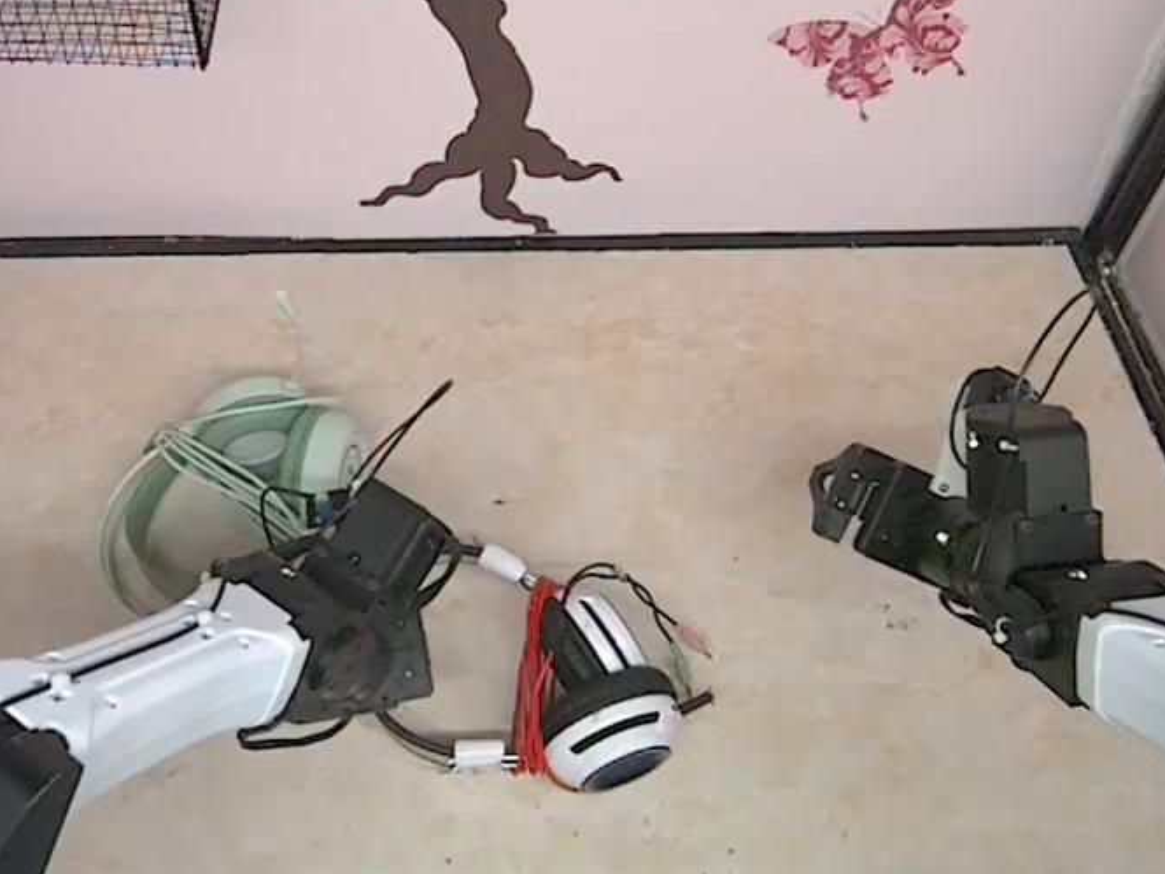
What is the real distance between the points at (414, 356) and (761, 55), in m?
0.412
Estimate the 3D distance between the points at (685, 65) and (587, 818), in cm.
65.2
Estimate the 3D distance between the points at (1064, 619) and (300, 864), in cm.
52.3
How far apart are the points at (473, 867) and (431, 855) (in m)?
0.030
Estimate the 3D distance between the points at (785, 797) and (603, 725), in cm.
16.7
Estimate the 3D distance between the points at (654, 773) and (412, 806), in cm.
17.1
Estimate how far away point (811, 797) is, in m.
0.894
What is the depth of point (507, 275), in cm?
121.1
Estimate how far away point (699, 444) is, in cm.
108.7
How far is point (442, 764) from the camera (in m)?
0.870
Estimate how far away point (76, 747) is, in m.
0.490
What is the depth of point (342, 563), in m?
0.729
